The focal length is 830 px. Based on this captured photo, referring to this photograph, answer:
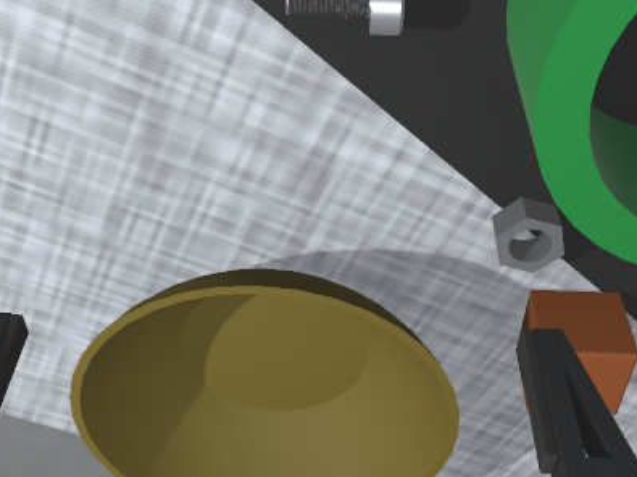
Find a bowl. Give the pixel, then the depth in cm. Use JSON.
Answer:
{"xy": [265, 402], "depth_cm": 30.8}

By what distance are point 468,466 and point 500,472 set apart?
0.01 meters

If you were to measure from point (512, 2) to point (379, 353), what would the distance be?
130mm

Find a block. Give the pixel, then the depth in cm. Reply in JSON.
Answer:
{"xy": [589, 335], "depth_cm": 25.2}

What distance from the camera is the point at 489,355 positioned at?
11.49 inches

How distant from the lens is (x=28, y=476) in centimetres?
180.1

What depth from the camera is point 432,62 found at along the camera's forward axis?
218mm

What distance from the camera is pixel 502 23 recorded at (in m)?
0.21

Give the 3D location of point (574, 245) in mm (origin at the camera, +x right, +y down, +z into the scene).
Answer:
(80, 2, 257)

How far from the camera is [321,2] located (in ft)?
0.65

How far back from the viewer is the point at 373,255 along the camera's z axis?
264mm

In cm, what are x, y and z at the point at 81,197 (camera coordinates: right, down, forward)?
(-7.2, -1.3, 25.5)

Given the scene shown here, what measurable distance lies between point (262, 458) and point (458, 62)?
0.17 meters

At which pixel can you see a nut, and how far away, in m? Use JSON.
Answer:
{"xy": [531, 248], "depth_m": 0.252}

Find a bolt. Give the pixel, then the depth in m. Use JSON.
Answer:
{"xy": [370, 0], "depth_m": 0.197}

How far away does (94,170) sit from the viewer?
248mm

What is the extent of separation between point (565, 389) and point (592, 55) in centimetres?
7.1

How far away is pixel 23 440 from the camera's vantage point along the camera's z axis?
1.72 m
